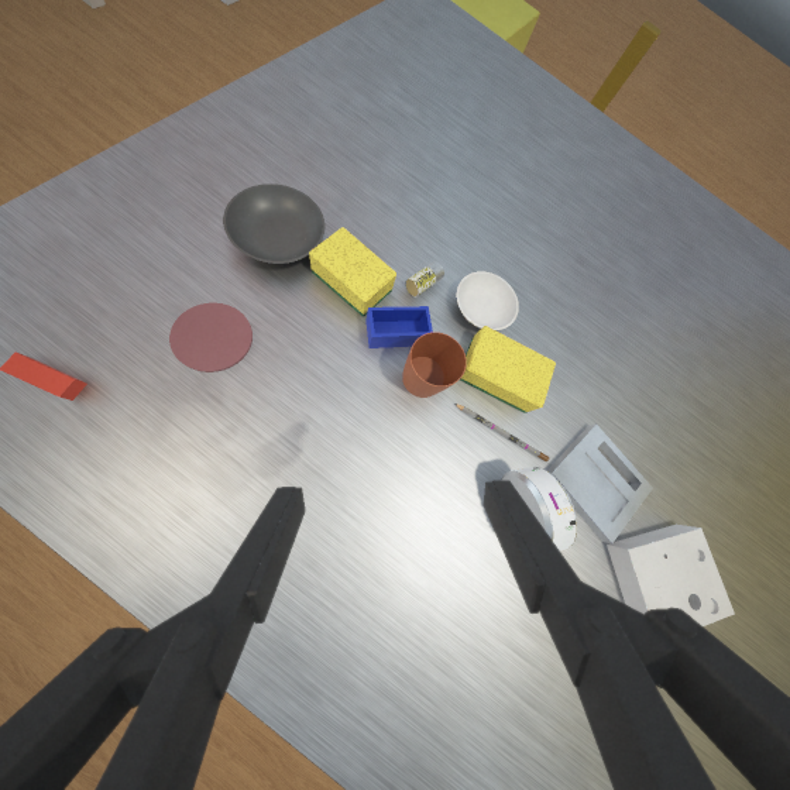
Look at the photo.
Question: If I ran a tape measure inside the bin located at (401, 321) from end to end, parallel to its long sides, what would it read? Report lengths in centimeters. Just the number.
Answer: 6.8

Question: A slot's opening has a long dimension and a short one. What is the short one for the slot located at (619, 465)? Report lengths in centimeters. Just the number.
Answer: 1.6

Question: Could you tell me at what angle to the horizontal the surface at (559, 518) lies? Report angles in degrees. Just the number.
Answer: 5

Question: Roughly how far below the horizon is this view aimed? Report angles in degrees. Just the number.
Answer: 72

